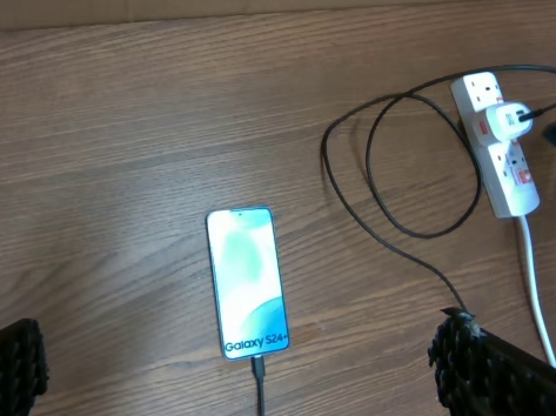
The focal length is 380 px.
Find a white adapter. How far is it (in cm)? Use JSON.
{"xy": [490, 116], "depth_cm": 48.7}
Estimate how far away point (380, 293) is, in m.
0.47
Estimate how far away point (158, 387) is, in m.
0.39
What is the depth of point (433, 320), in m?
0.48
